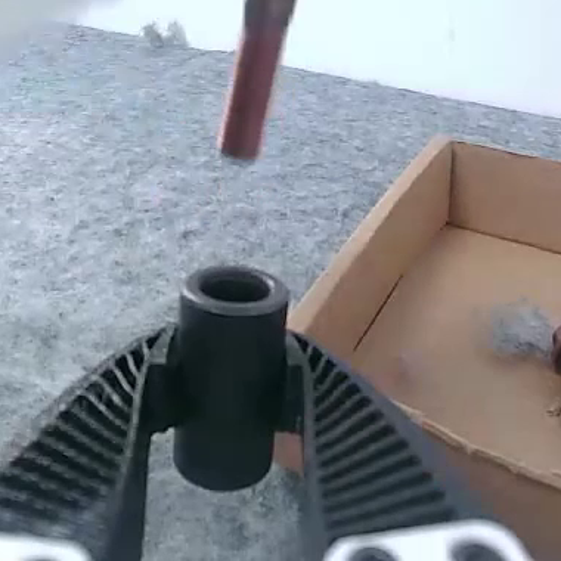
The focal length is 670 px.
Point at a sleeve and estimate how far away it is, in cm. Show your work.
Position in the image: (231, 353)
Opposite edges: (225, 490), (230, 266)
Apparent size = sqrt((230 - 225)**2 + (490 - 266)**2) = 224 px
Physical size ~ 3.8 cm
Distance from the camera = focal length * physical size / apparent size = 670 * 3.8 / 224 = 11.4 cm
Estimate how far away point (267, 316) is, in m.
0.108
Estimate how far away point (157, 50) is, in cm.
47.5
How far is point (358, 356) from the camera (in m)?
0.215
